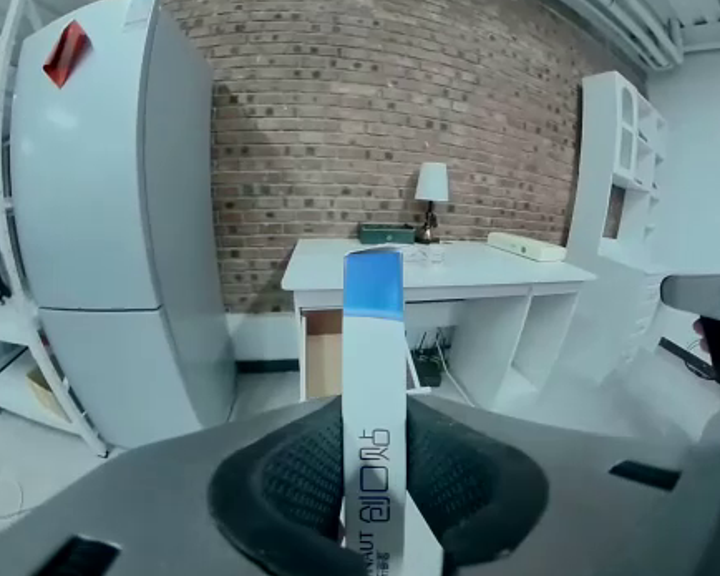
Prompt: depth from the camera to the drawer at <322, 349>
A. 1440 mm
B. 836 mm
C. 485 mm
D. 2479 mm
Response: B

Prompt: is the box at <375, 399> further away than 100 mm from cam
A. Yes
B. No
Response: B

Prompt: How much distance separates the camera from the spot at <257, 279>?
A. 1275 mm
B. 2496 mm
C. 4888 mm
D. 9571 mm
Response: A

